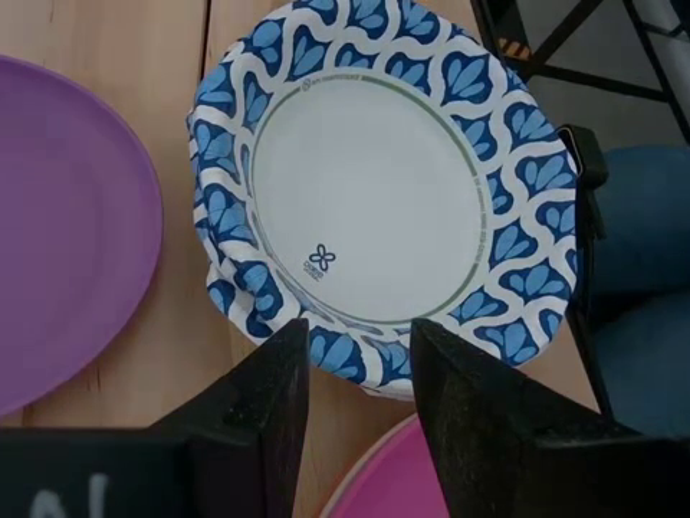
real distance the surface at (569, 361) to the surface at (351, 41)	25.0 cm.
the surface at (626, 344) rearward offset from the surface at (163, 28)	24.0 cm.
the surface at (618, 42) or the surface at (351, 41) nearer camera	The surface at (351, 41).
